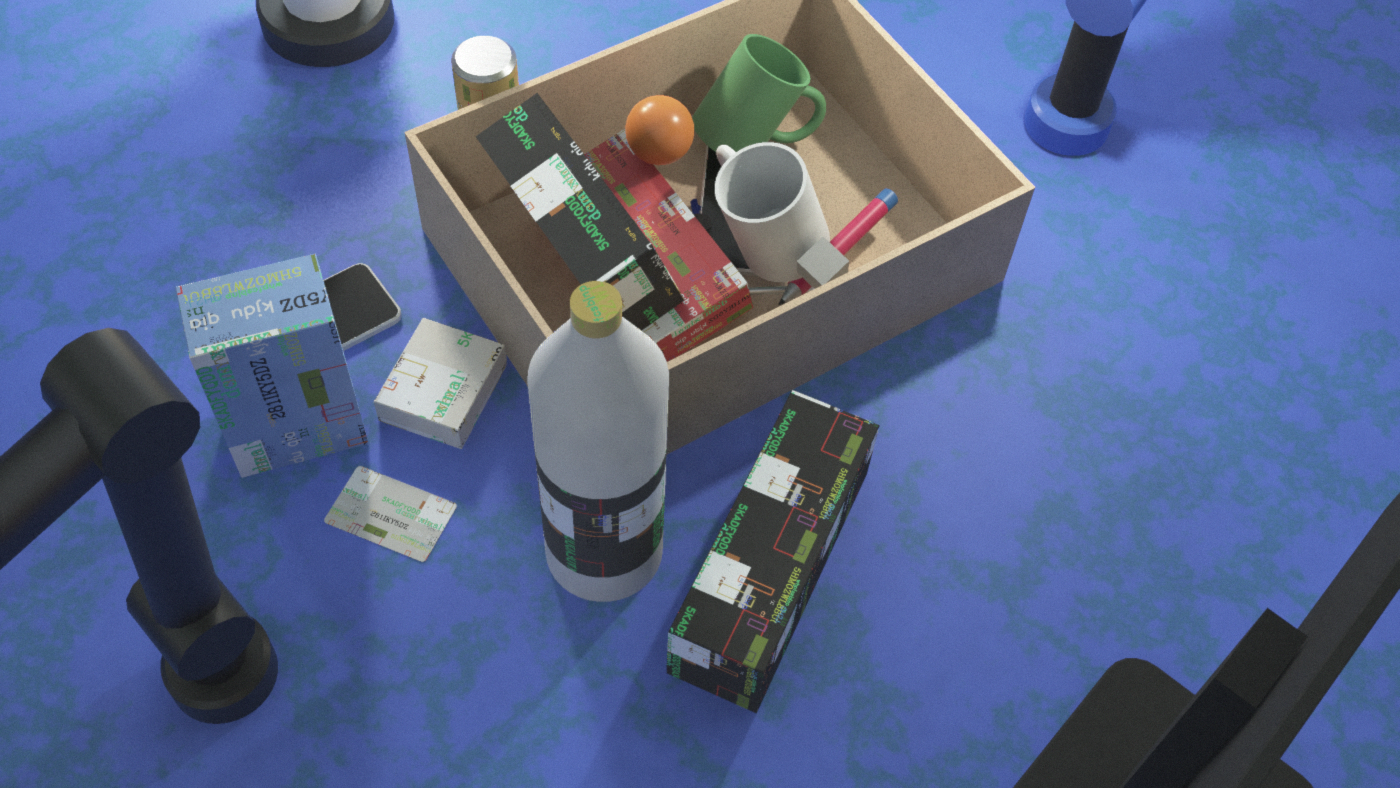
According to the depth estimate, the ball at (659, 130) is 1215 millimeters from the camera.
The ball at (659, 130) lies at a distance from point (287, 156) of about 352 millimeters.
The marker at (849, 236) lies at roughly 1246 millimeters from the camera.
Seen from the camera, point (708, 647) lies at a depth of 1012 millimeters.
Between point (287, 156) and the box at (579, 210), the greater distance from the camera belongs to point (287, 156).
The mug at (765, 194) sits 1235 millimeters from the camera.
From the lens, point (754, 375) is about 1160 millimeters away.
